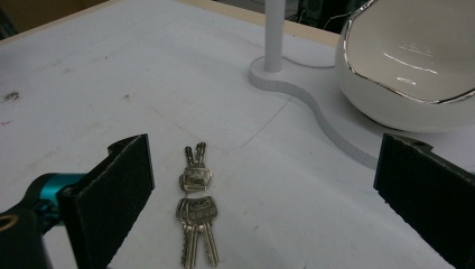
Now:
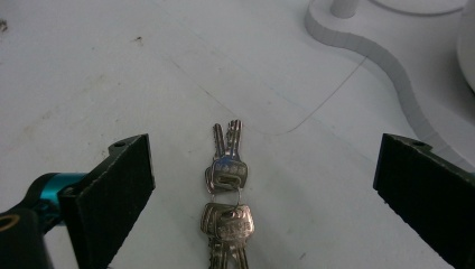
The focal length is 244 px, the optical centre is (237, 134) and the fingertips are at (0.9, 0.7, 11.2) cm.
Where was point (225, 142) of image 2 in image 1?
[194, 157]
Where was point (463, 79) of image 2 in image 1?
[351, 104]
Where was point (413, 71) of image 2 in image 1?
[321, 100]
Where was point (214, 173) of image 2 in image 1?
[185, 176]
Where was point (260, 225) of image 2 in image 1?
[222, 211]
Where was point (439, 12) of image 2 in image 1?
[335, 67]
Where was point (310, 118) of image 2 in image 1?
[256, 136]
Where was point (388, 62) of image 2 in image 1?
[306, 97]
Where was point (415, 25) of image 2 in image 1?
[321, 74]
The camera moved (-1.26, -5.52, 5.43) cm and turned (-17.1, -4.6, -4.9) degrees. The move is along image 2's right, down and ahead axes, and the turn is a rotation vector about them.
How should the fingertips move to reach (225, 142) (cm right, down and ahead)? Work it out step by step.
Match in image 1: (194, 157)
Lens distortion: small
With the camera's turn undone = (194, 157) rotated by (17.1, 4.6, 4.9) degrees = (215, 81)
Disparity in y = 81 - 142 = -61 px
Pixels from centre = 81 - 134 = -53 px
Depth = (focal length * move down - pixels from centre * move ahead) / disparity = (244 * (-5.52) - (-53) * 5.43) / (-61) = (-1346.88 - (-287.79)) / (-61) = -1059.09 / (-61) = 17.4 cm
Right of the camera = (x - centre x) * depth / focal length = (225 - 237) * 17.4 / 244 = -0.9 cm
Down from the camera = (y - centre y) * depth / focal length = (142 - 134) * 17.4 / 244 = 0.6 cm
From the fingertips = (right, down, depth) - fingertips = (-0.9, 0.6, 17.4) - (0.9, 0.7, 11.2) = (-1.8, -0.1, 6.2) cm
Would the fingertips close on that exact spot? no
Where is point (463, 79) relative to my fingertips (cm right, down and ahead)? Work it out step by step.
Match in image 1: (351, 104)
Lens distortion: small
With the camera's turn undone = (351, 104) rotated by (17.1, 4.6, 4.9) degrees = (393, 34)
Disparity in x = 393 - 463 = -70 px
Pixels from centre = 393 - 237 = 156 px
Depth = (focal length * move right - pixels from centre * move ahead) / disparity = (244 * (-1.26) - 156 * 5.43) / (-70) = (-307.44 - 847.08) / (-70) = -1154.52 / (-70) = 16.5 cm
Right of the camera = (x - centre x) * depth / focal length = (463 - 237) * 16.5 / 244 = 15.3 cm
Down from the camera = (y - centre y) * depth / focal length = (79 - 134) * 16.5 / 244 = -3.7 cm
From the fingertips = (right, down, depth) - fingertips = (15.3, -3.7, 16.5) - (0.9, 0.7, 11.2) = (14.4, -4.4, 5.3) cm
Would the fingertips close on that exact spot? no
